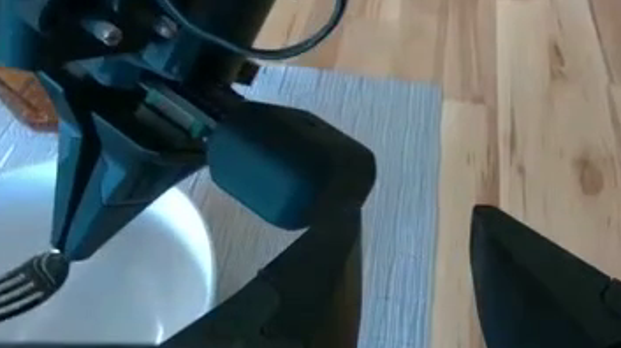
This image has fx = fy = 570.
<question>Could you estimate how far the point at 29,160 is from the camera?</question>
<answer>I'd say 41.9 cm.</answer>
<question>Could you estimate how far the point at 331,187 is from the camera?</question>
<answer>I'd say 18.4 cm.</answer>
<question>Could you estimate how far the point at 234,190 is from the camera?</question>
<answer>I'd say 18.7 cm.</answer>
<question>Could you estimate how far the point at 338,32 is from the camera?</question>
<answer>I'd say 49.7 cm.</answer>
